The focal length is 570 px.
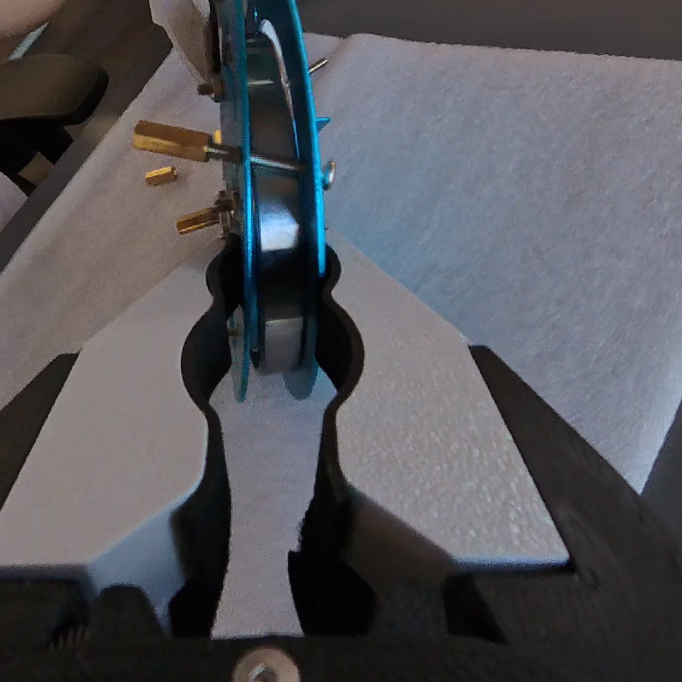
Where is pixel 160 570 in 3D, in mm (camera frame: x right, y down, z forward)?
(-23, 28, 71)

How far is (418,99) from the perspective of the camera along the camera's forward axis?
22.7cm

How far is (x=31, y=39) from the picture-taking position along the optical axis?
2037 millimetres

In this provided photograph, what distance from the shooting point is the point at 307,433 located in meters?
0.19

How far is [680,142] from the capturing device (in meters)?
0.18

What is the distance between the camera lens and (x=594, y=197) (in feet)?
0.61

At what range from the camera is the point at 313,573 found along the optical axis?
0.551 ft

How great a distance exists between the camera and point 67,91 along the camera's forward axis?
0.52 meters

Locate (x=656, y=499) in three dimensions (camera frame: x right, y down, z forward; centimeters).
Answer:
(7.5, 3.7, 15.3)

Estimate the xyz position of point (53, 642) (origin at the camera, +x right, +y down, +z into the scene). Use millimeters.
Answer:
(-30, 30, 58)

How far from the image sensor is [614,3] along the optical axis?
0.22 m

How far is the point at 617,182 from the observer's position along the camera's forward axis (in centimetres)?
18.7
